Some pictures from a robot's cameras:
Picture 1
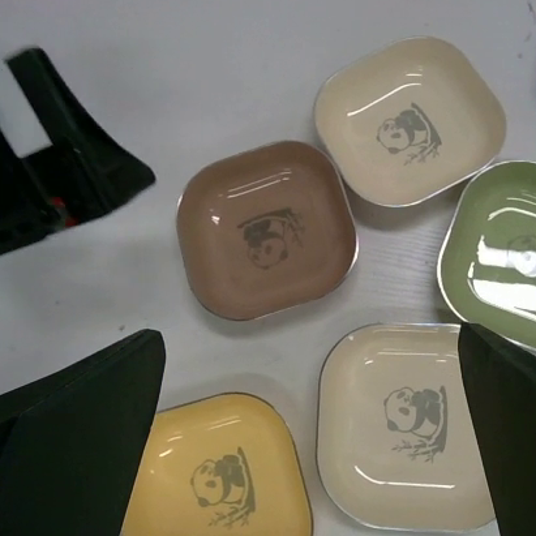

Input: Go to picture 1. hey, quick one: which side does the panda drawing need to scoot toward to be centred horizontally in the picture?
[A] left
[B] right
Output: [A]
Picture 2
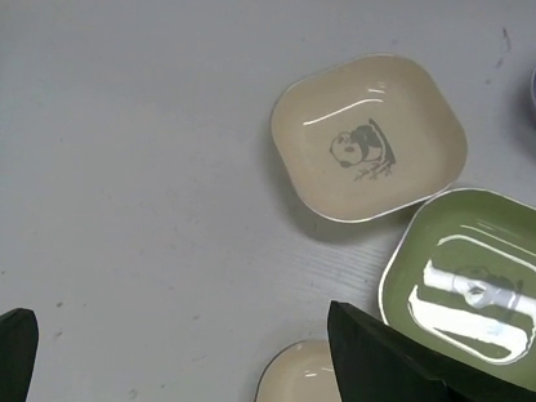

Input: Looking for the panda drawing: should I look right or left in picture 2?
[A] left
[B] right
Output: [B]
